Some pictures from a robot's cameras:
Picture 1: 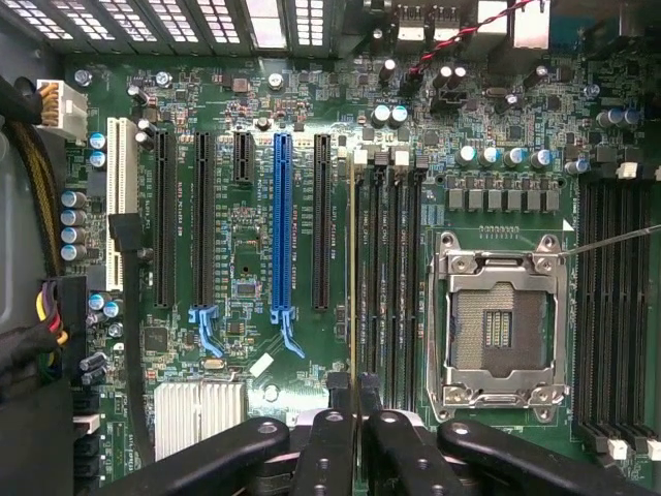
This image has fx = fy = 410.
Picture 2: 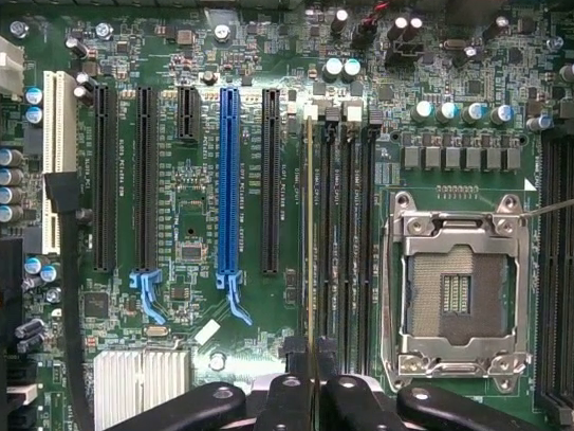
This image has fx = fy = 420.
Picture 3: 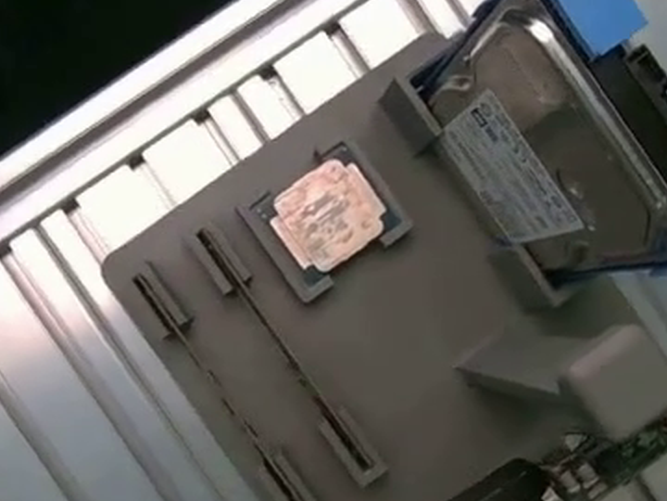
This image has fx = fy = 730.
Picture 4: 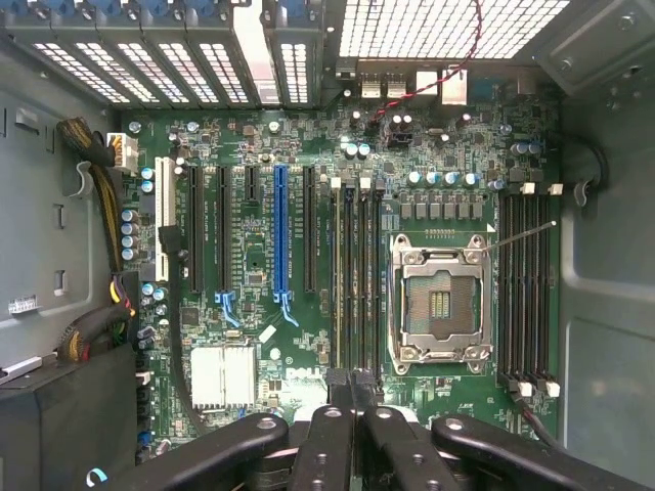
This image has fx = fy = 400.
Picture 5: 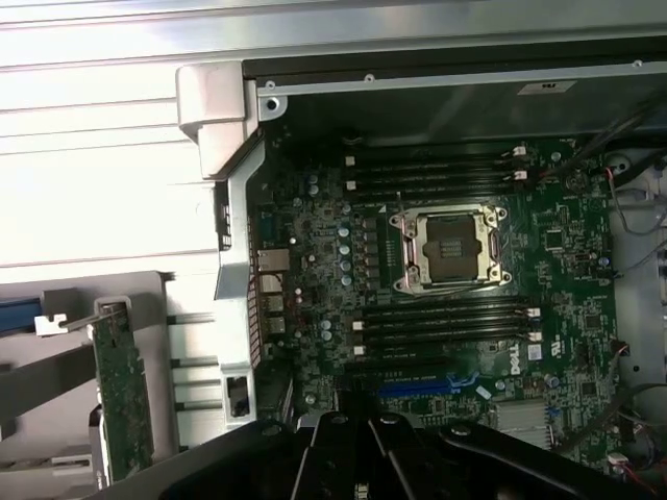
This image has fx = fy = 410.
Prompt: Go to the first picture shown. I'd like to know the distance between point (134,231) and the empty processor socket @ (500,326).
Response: 19.5 cm

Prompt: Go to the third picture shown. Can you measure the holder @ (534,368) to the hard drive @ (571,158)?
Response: 8.3 cm

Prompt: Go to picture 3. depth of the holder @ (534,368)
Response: 28.7 cm

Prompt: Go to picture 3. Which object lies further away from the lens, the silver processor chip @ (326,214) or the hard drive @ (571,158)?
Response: the silver processor chip

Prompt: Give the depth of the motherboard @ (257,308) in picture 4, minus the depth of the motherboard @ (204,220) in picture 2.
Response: 8.5 cm

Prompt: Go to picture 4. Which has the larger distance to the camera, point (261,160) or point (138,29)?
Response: point (261,160)

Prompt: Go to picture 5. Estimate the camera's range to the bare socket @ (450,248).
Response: 35.6 cm

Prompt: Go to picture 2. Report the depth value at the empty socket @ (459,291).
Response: 21.4 cm

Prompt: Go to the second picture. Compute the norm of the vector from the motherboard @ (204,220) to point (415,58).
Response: 13.2 cm

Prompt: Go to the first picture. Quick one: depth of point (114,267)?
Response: 20.1 cm

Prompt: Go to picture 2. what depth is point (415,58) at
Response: 20.3 cm

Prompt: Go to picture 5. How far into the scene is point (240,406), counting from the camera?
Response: 20.5 cm

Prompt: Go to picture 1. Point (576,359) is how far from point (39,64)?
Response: 32.4 cm

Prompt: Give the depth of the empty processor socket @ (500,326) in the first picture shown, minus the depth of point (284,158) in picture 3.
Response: -14.5 cm

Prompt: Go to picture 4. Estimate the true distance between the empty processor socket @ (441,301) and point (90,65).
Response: 26.9 cm

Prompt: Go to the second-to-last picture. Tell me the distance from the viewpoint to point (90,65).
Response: 22.1 cm

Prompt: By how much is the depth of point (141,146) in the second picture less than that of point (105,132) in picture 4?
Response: 7.9 cm

